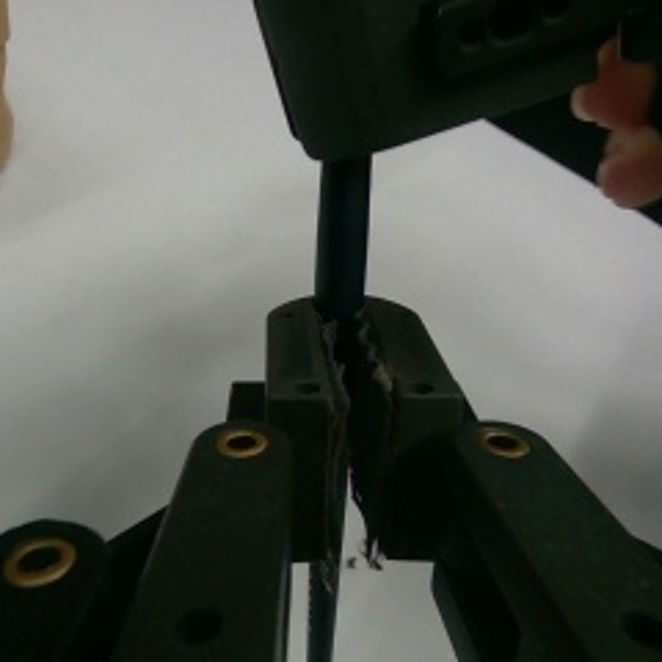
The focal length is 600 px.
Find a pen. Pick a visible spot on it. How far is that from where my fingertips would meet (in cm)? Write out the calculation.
Where the fingertips would meet: at (332, 371), depth ≈ 11.4 cm
Pen: at (346, 233), depth ≈ 8.2 cm
Forward = object depth - fingertip depth = 8.2 - 11.4 = -3.2 cm
Right of the fingertips ≈ -0.1 cm
Down from the fingertips ≈ -2.1 cm
Total distance = √(forward² + right² + down²) = √((-3.2)² + (-0.1)² + (-2.1)²) = 3.8 cm
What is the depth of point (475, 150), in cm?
44.8
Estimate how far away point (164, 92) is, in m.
0.363
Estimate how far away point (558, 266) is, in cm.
37.0
